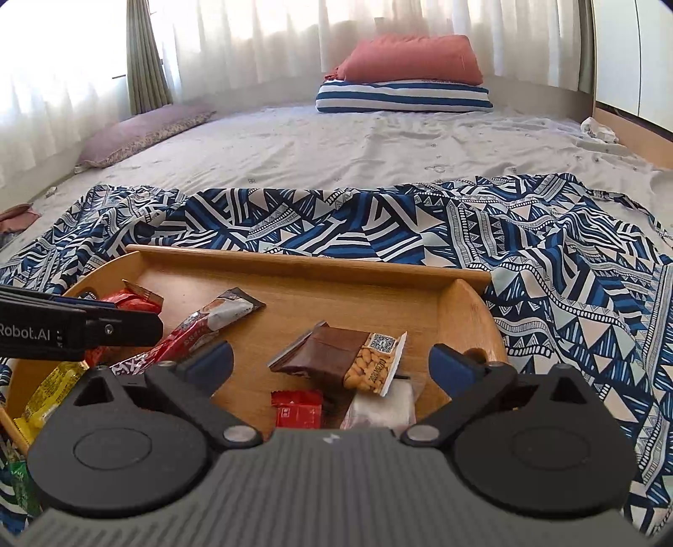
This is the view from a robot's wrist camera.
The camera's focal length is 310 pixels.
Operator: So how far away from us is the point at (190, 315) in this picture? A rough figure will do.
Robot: 22cm
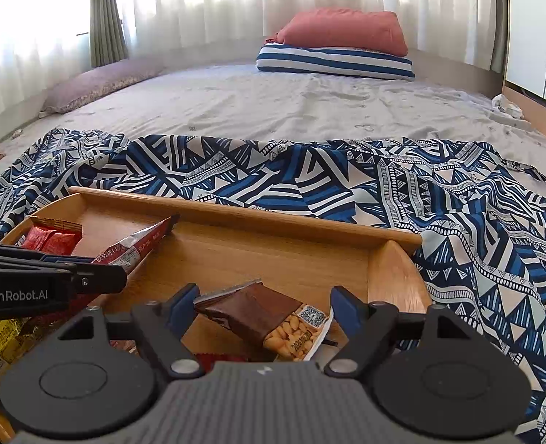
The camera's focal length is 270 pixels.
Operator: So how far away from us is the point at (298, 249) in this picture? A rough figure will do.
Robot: 21cm
